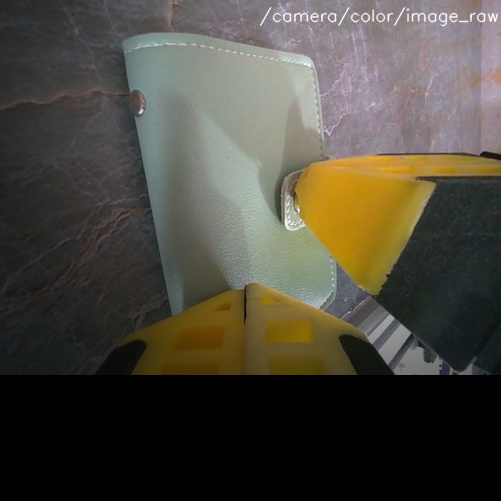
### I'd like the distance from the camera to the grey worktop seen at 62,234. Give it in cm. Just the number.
7.3

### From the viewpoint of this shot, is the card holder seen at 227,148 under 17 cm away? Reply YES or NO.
YES

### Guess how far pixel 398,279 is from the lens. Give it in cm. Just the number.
8.1

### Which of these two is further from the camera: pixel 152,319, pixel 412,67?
pixel 412,67

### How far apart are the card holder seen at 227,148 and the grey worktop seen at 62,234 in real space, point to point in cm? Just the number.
4.7

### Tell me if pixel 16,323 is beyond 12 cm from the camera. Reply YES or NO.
NO

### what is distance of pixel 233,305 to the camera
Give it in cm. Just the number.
7.8

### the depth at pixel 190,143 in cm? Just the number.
8.0

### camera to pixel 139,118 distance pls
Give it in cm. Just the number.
7.7

